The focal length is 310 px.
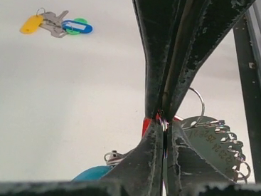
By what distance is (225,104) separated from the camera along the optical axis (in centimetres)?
39.7

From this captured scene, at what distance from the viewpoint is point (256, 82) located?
0.45m

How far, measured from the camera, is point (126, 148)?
13.30 inches

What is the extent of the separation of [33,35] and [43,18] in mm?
47

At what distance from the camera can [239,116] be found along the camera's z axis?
38.2 cm

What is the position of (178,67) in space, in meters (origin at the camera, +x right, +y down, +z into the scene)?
(0.019, -0.012, 0.118)

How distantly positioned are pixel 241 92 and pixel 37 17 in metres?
0.34

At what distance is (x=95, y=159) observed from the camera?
0.33 metres

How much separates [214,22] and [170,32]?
0.01 metres

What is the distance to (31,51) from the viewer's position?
1.492 ft

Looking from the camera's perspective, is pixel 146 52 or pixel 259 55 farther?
pixel 259 55

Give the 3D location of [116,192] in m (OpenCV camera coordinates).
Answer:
(-0.001, 0.011, 0.035)

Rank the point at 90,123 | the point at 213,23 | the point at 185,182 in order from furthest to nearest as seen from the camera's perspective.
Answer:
1. the point at 90,123
2. the point at 213,23
3. the point at 185,182

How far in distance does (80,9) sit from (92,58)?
14.1 cm

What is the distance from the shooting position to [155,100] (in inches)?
5.22

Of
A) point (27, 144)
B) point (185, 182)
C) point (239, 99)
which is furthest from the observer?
point (239, 99)

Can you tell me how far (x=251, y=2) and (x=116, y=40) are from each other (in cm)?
40.3

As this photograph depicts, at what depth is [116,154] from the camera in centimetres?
32.7

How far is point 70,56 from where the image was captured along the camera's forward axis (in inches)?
17.80

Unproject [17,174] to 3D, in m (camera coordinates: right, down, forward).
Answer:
(-0.106, 0.073, 0.312)

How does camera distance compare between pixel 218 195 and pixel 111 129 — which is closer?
pixel 218 195

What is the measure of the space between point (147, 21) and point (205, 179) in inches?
2.15

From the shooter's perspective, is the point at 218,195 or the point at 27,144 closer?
the point at 218,195
